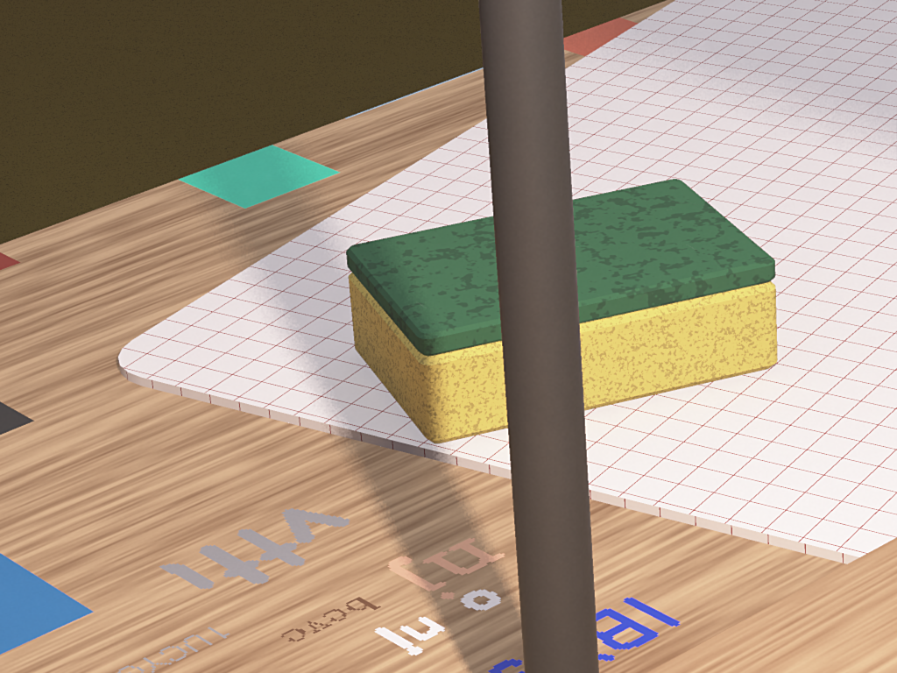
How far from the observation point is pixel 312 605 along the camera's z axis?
67.8 centimetres

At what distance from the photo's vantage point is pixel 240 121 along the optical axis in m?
3.073

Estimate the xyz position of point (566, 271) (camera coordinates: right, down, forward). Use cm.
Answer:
(2.2, -1.2, 55.3)

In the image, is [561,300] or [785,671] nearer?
[561,300]

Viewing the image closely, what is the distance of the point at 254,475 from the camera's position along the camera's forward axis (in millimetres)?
735

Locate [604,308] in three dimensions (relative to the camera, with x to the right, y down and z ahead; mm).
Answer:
(38, -7, 736)

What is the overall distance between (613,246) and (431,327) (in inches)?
2.41

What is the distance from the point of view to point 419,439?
0.741 m

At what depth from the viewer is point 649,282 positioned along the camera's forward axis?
0.741 metres

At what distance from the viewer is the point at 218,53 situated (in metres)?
3.258

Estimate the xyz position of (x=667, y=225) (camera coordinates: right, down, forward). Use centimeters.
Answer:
(5.6, -2.8, 77.2)

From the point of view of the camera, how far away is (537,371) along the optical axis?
55.9cm

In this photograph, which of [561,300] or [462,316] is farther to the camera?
[462,316]

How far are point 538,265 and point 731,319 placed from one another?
20.8cm

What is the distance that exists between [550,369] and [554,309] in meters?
0.012

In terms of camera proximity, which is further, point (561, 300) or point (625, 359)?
point (625, 359)

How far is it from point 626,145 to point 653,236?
140mm

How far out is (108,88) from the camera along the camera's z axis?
10.456ft

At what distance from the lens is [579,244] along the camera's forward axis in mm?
765

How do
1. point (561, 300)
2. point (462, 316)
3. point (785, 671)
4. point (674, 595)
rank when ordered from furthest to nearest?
1. point (462, 316)
2. point (674, 595)
3. point (785, 671)
4. point (561, 300)

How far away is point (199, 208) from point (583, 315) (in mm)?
189

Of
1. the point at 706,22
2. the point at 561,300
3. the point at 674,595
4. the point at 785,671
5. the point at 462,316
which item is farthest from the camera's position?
the point at 706,22

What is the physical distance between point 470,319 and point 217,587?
0.308ft
